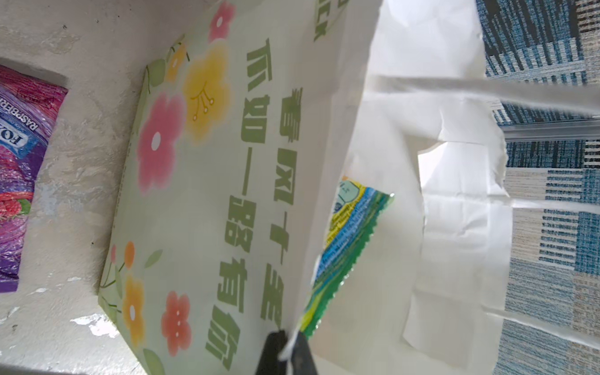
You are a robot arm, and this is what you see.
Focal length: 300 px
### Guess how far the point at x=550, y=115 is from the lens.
28.8 in, roughly.

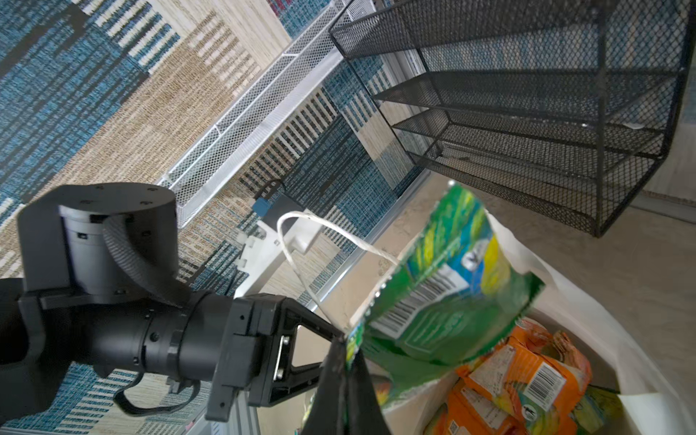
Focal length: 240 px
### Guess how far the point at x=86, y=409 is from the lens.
20.0 in, roughly.

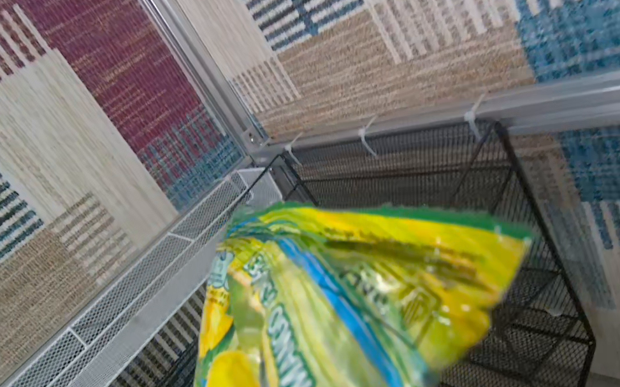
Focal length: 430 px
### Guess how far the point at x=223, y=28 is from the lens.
22.9 in, roughly.

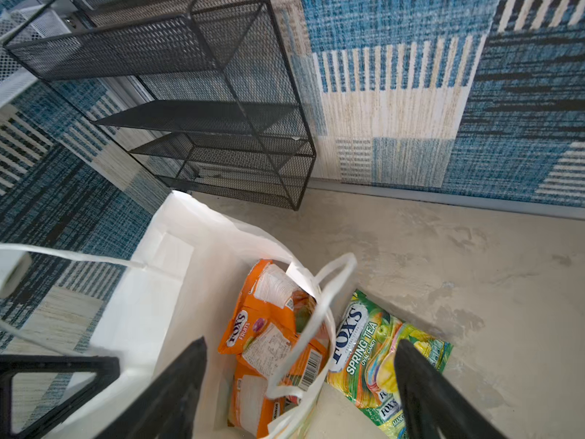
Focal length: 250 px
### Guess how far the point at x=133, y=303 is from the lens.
9.0 in, roughly.

